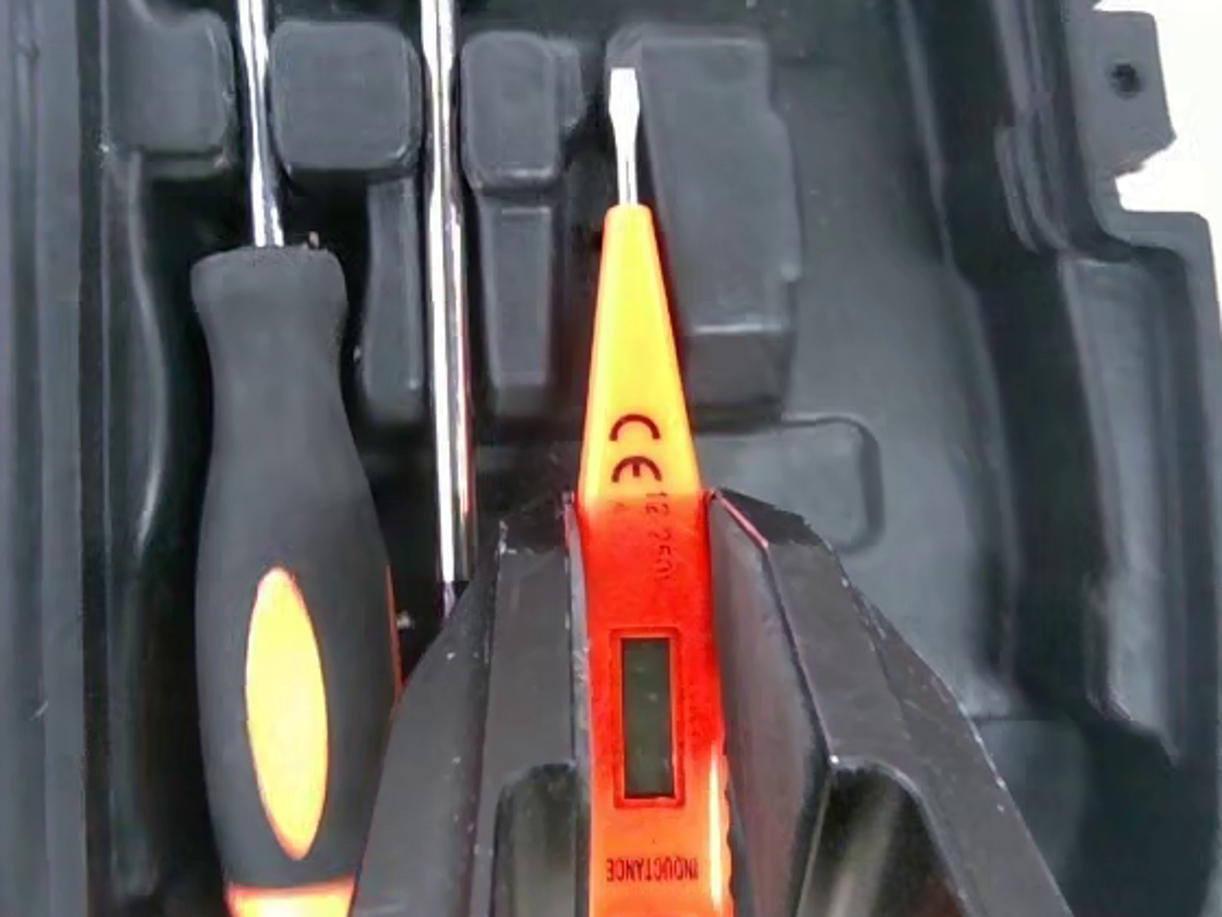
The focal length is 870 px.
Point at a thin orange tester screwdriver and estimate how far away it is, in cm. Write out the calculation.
Position in the image: (633, 520)
Edges: (579, 523), (705, 521)
Apparent size = √((705 - 579)² + (523 - 521)²) = 126 px
Physical size ≈ 1.4 cm
Depth = focal length × physical size / apparent size = 870 × 1.4 / 126 = 9.7 cm
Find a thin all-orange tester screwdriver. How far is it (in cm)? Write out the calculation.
Position in the image: (642, 608)
Edges: (577, 523), (705, 521)
Apparent size = √((705 - 577)² + (523 - 521)²) = 128 px
Physical size ≈ 1.4 cm
Depth = focal length × physical size / apparent size = 870 × 1.4 / 128 = 9.5 cm
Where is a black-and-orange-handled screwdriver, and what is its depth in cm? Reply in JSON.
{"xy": [289, 693], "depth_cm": 9.5}
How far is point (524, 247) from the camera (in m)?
0.108
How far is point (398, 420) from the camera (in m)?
0.108
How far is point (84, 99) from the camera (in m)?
0.098
